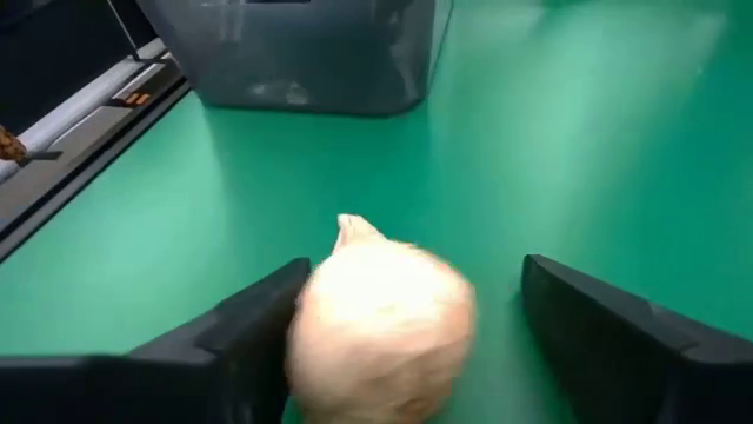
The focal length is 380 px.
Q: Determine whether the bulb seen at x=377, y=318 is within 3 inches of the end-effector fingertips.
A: Yep
